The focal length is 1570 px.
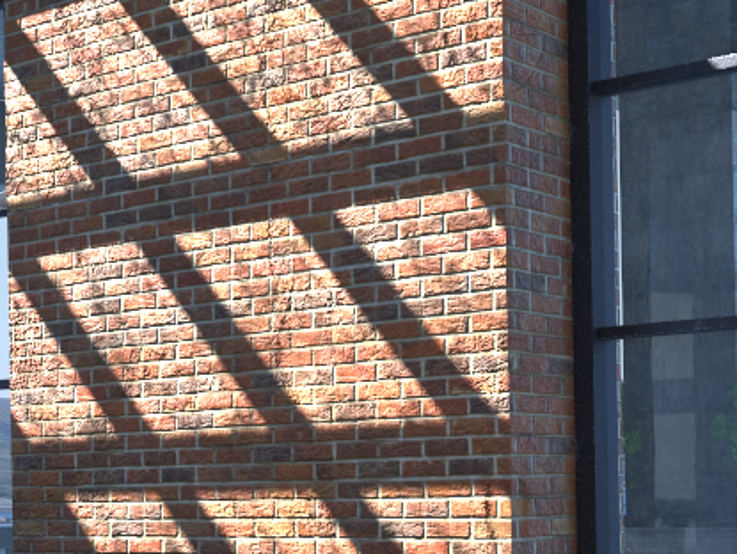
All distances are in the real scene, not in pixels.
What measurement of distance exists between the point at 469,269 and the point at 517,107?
1.75ft

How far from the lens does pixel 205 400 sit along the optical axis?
18.9 ft

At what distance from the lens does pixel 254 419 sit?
5.60 meters

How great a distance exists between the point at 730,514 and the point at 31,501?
2868mm

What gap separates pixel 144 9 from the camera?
6129mm

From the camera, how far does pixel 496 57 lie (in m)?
5.10

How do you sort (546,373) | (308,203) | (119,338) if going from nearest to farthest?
(546,373) < (308,203) < (119,338)

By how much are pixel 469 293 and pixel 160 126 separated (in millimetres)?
1575

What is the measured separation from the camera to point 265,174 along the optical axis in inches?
223

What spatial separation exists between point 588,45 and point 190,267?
1.64 metres

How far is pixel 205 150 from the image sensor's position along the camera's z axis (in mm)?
5870

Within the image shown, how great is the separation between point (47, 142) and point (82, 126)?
0.21 metres

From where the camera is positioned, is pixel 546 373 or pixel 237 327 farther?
pixel 237 327

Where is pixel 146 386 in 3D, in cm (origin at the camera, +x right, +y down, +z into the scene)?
(-84, 41, 595)

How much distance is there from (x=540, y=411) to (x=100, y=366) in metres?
1.91

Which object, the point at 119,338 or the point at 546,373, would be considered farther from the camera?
the point at 119,338

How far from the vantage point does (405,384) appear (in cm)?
520

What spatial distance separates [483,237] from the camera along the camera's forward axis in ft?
16.6

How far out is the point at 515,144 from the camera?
5.10m

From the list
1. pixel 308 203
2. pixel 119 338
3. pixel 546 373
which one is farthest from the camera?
pixel 119 338

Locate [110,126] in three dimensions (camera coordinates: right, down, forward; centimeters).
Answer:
(-99, -57, 620)

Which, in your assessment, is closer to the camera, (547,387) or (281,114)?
(547,387)

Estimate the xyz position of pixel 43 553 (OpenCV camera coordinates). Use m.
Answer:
(-1.31, 1.10, 6.24)
